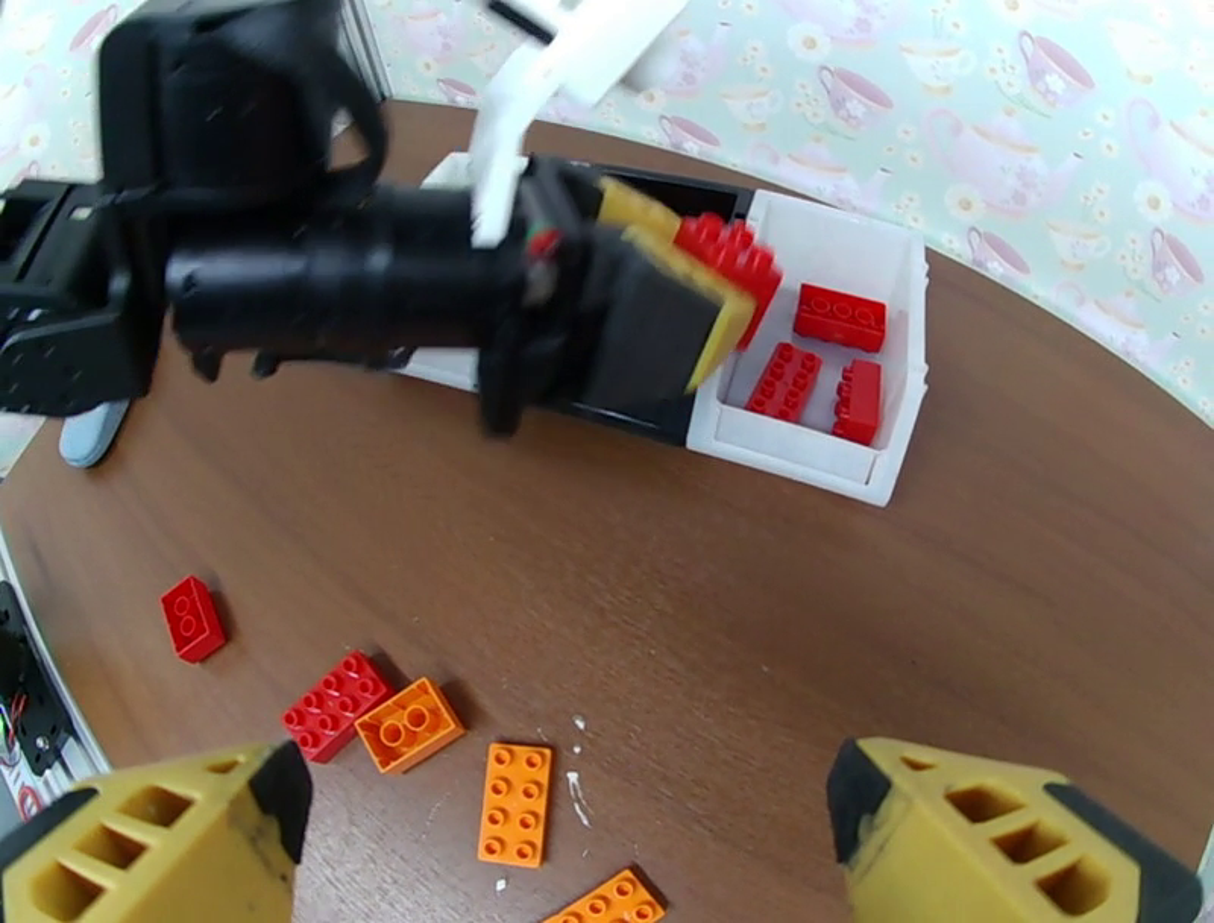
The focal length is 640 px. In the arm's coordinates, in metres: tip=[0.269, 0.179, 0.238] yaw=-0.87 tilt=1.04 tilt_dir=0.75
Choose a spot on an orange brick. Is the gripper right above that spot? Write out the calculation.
Orange brick: pixel (621, 899)
Where the gripper would land: (627, 812)
Gap right in the picture: about -0.003 m
Gap up in the picture: about -0.047 m
Picture right, in the arm's axes = (cos(yaw), sin(yaw)) = (cos(-0.87), sin(-0.87)) = (0.645, -0.764)
Picture up, in the arm's axes = (-sin(yaw), cos(yaw)) = (0.764, 0.645)
Move = gap right * picture right + gap up * picture up = -0.003 * (0.645, -0.764) + (-0.047) * (0.764, 0.645) = (-0.038, -0.028) m
New position = tip + move = (0.269, 0.179) + (-0.038, -0.028) = (0.231, 0.151) m
Distance to move = sqrt((-0.038)^2 + (-0.028)^2) = 0.047 m
Lined up (within 0.02 m)? 0.047 >= 0.02, so no
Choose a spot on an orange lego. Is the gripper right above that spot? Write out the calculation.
Orange lego: pixel (402, 732)
Where the gripper would land: (627, 812)
Gap right in the picture: about -0.116 m
Gap up in the picture: about 0.039 m
Picture right, in the arm's axes = (cos(yaw), sin(yaw)) = (cos(-0.87), sin(-0.87)) = (0.645, -0.764)
Picture up, in the arm's axes = (-sin(yaw), cos(yaw)) = (0.764, 0.645)
Move = gap right * picture right + gap up * picture up = -0.116 * (0.645, -0.764) + 0.039 * (0.764, 0.645) = (-0.045, 0.114) m
New position = tip + move = (0.269, 0.179) + (-0.045, 0.114) = (0.224, 0.293) m
Distance to move = sqrt((-0.045)^2 + 0.114^2) = 0.123 m
Lined up (within 0.02 m)? 0.123 >= 0.02, so no
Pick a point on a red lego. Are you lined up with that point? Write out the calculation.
Red lego: pixel (844, 319)
Where the gripper would land: (627, 812)
Gap right in the picture: about 0.158 m
Gap up in the picture: about 0.287 m
Picture right, in the arm's axes = (cos(yaw), sin(yaw)) = (cos(-0.87), sin(-0.87)) = (0.645, -0.764)
Picture up, in the arm's axes = (-sin(yaw), cos(yaw)) = (0.764, 0.645)
Move = gap right * picture right + gap up * picture up = 0.158 * (0.645, -0.764) + 0.287 * (0.764, 0.645) = (0.321, 0.064) m
New position = tip + move = (0.269, 0.179) + (0.321, 0.064) = (0.590, 0.243) m
Distance to move = sqrt(0.321^2 + 0.064^2) = 0.327 m
Lined up (within 0.02 m)? 0.327 >= 0.02, so no
